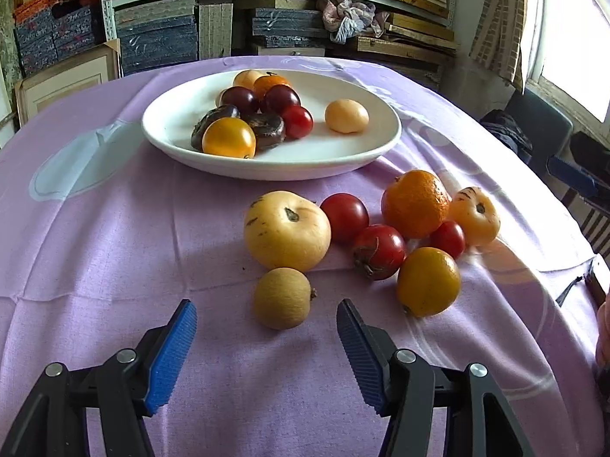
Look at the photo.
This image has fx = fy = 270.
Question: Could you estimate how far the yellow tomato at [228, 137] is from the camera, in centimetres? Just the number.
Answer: 17.3

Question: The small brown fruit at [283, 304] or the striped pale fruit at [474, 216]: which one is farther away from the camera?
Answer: striped pale fruit

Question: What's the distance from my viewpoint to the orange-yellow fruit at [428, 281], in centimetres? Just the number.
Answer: 11.3

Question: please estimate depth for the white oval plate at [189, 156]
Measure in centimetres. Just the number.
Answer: 16.7

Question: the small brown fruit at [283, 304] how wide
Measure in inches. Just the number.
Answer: 1.0

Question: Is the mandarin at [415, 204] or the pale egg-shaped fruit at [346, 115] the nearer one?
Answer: mandarin

